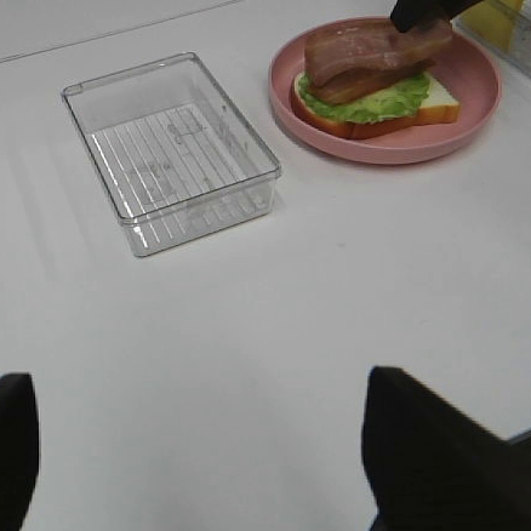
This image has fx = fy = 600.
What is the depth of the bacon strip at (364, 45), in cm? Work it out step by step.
Real size ~ 13.0 cm
Opposite edges: (305, 59), (451, 26)
Apparent size = sqrt((451 - 305)**2 + (59 - 26)**2) = 150 px
Distance = focal length * real size / apparent size = 600 * 13.0 / 150 = 52.0 cm
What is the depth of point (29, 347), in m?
0.425
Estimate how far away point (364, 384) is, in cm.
39.0
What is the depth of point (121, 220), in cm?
43.6
